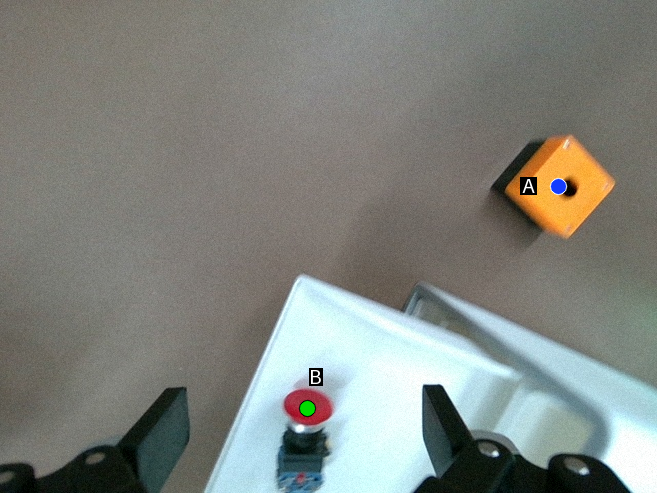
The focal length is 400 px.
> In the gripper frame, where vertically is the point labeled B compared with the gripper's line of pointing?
7.5 cm down.
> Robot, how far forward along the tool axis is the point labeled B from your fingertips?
Around 12.5 cm to go.
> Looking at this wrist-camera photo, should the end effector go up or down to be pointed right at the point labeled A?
Up.
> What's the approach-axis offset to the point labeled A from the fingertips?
Roughly 24.9 cm ahead of the tips.
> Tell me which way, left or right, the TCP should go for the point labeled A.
Right, judging by the image.
